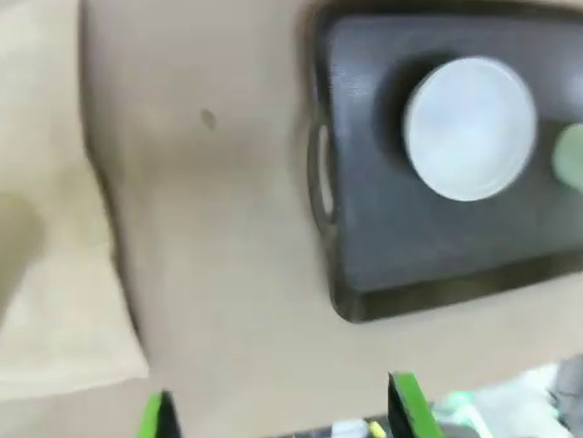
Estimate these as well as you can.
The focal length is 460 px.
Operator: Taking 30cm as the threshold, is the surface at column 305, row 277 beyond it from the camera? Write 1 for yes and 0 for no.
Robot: 1
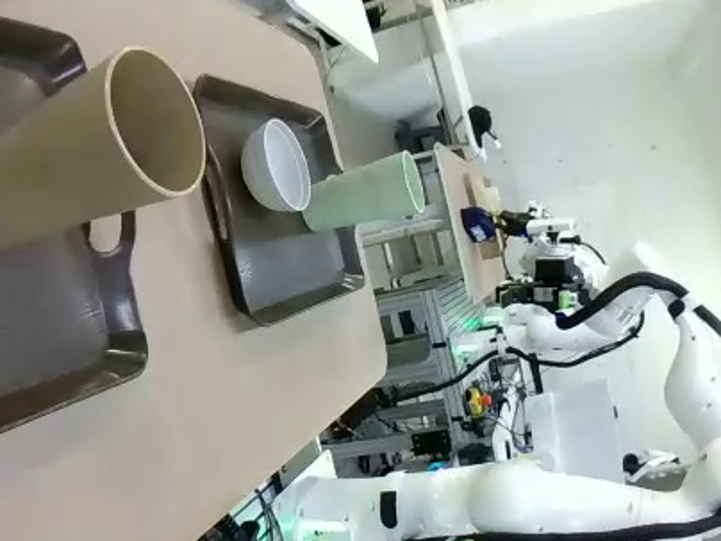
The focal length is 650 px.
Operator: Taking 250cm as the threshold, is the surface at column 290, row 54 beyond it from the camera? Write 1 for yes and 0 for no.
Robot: 0
